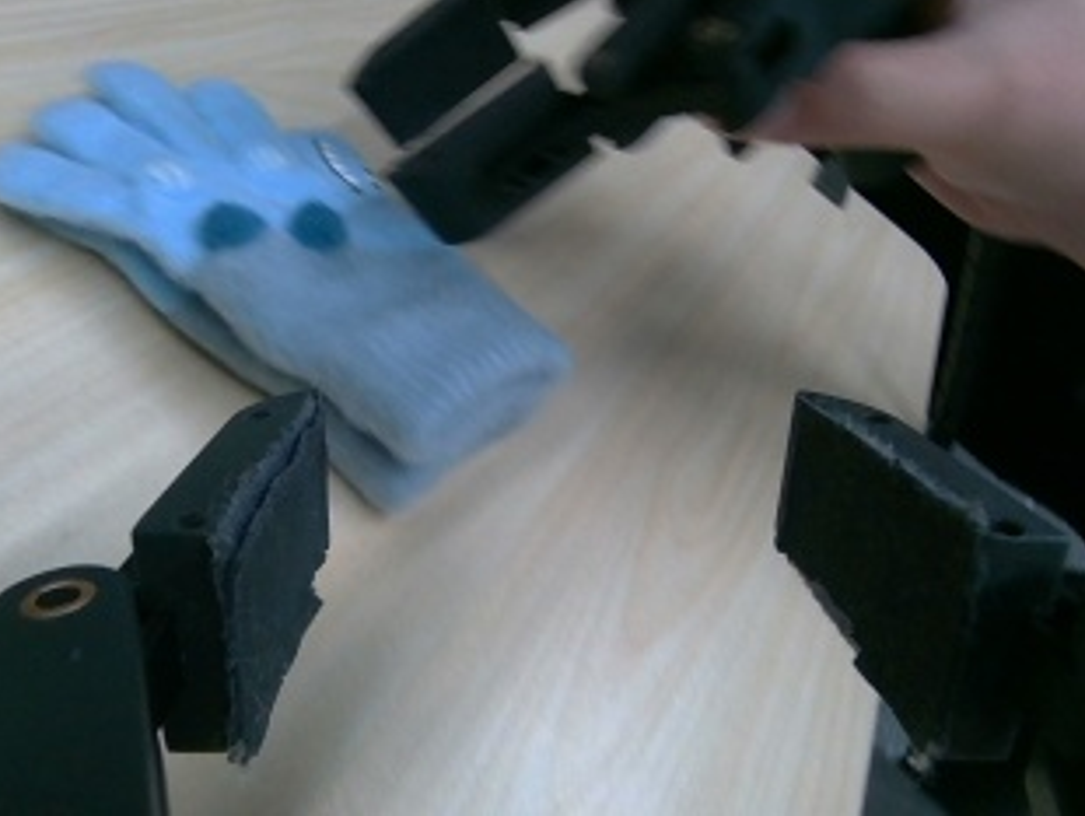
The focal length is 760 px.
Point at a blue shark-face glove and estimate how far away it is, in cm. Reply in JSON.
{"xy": [236, 211], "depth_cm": 16.5}
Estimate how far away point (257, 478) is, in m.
0.078
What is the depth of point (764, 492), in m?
0.235
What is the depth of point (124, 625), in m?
0.061
